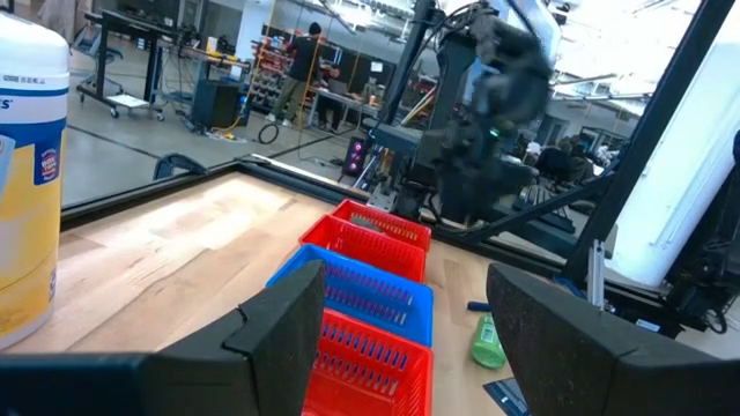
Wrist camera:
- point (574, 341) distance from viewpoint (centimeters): 7
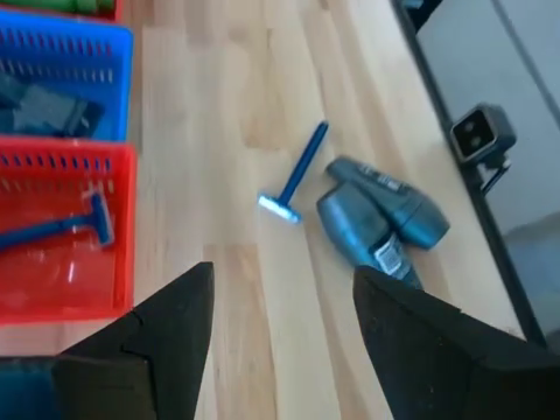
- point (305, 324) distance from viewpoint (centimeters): 29
